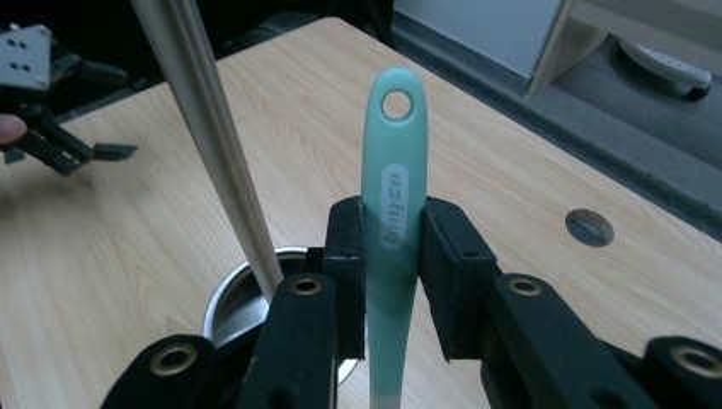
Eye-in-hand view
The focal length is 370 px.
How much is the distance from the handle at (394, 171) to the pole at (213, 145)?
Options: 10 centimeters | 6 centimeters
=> 10 centimeters
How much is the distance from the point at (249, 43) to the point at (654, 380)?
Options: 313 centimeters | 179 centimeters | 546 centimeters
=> 179 centimeters
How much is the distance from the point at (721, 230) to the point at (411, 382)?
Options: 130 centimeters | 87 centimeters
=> 130 centimeters
